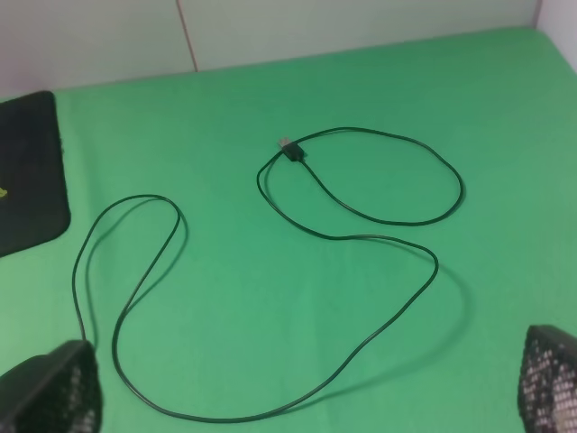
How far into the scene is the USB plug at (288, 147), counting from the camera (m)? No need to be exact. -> 0.52 m
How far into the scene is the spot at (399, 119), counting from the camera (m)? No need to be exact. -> 0.54 m
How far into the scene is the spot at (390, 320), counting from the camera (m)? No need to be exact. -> 0.39 m
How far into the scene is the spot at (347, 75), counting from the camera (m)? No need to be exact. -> 0.60 m
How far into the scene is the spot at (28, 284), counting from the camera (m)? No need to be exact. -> 0.46 m
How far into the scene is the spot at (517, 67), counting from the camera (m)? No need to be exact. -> 0.58 m
